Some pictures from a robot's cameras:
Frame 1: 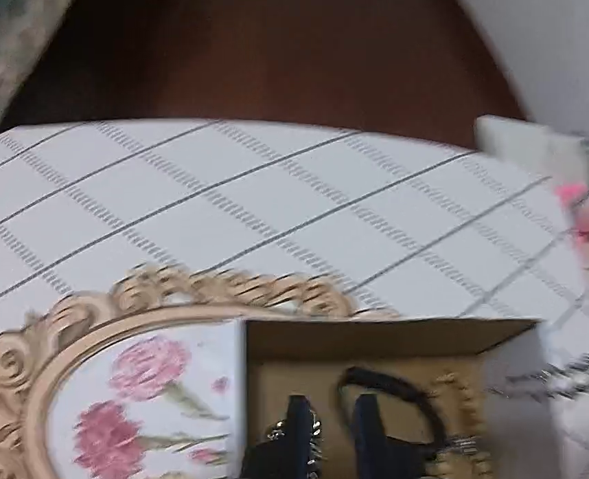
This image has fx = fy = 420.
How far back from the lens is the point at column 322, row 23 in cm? It's roughly 116.8 cm from the lens.
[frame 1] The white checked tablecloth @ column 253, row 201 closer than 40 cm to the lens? Yes
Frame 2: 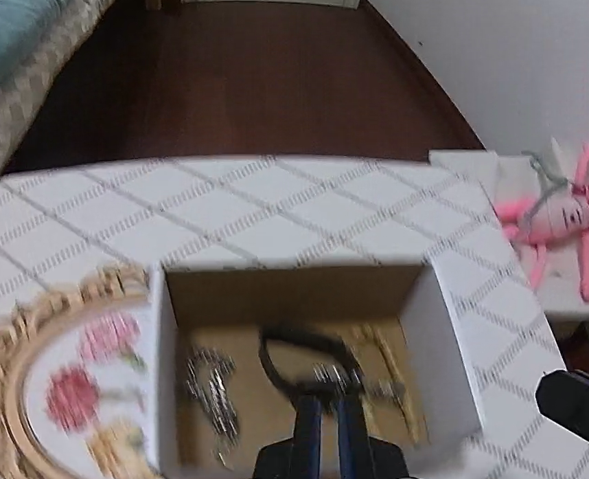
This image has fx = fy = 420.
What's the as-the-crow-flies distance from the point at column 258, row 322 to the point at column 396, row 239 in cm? 15.0 cm or so.
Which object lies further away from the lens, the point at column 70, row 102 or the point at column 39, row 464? The point at column 70, row 102.
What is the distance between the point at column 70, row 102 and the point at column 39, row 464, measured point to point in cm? Best guess: 128.9 cm.
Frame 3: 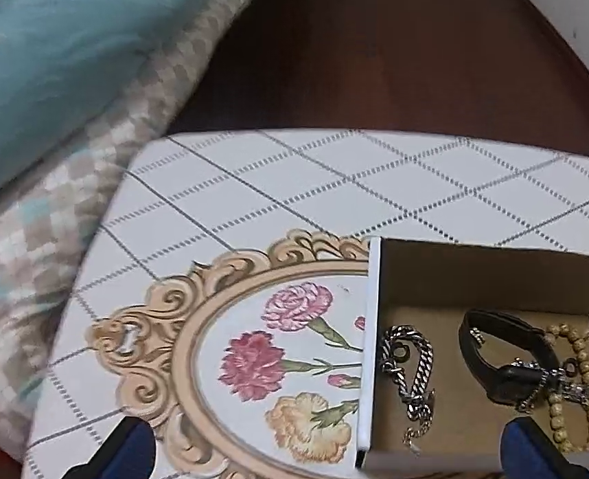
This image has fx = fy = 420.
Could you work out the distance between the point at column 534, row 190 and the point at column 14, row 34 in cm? I'd say 53.5 cm.
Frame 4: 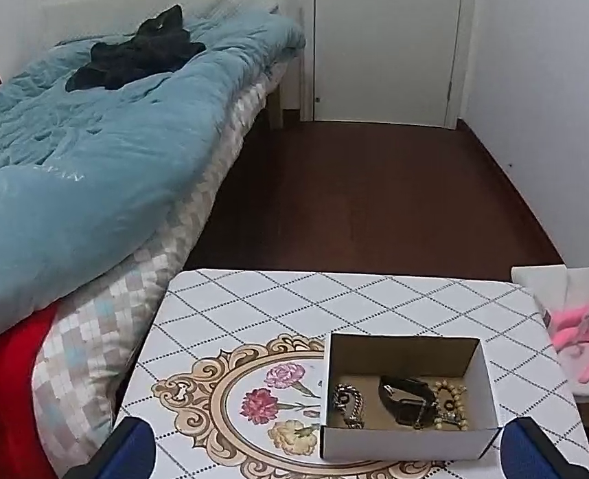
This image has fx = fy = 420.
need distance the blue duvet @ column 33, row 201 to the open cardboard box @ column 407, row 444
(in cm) Somewhere around 55.1 cm.
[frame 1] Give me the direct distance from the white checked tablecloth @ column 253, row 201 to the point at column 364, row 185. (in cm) Somewhere around 8.6 cm.
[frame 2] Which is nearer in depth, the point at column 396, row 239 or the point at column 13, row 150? The nearer one is the point at column 396, row 239.
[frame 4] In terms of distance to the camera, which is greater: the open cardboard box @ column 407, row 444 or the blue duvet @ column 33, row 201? The blue duvet is the farther one.
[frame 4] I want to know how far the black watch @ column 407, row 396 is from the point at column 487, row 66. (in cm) It's about 194.6 cm.
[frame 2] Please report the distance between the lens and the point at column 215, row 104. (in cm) 124.2 cm or so.
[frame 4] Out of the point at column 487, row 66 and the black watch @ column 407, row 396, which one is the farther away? The point at column 487, row 66 is the more distant one.
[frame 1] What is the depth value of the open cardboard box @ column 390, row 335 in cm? I'd say 20.8 cm.
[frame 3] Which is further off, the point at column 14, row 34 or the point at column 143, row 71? My answer is the point at column 143, row 71.
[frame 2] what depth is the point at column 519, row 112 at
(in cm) 96.2 cm or so.
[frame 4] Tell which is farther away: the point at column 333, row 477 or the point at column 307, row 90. The point at column 307, row 90 is more distant.
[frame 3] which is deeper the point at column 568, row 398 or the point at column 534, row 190 Looks like the point at column 534, row 190.
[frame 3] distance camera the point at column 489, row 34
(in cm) That's 142.4 cm.
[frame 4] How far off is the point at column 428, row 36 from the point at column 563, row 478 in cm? My estimate is 237.4 cm.
